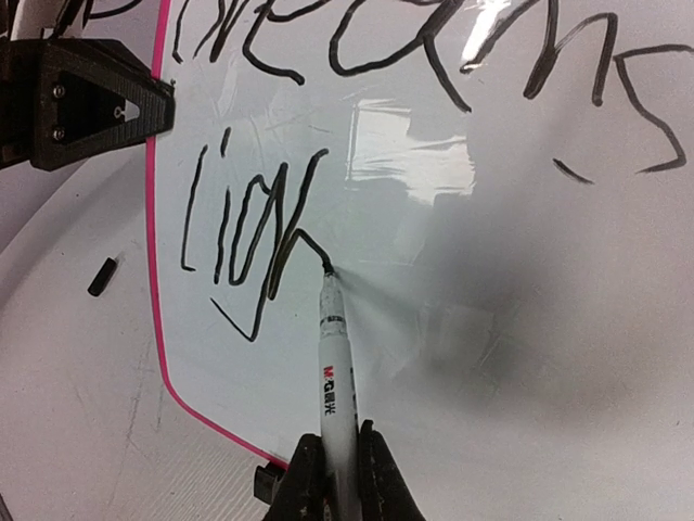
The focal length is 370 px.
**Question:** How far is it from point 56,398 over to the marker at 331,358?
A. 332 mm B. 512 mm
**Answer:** A. 332 mm

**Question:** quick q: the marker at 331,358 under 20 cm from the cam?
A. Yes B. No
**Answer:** A. Yes

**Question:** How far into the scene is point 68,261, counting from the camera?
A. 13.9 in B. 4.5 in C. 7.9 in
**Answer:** A. 13.9 in

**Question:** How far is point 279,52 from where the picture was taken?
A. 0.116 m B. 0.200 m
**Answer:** A. 0.116 m

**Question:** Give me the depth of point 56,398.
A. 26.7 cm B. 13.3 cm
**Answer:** A. 26.7 cm

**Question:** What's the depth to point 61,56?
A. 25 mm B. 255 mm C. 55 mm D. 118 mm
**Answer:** D. 118 mm

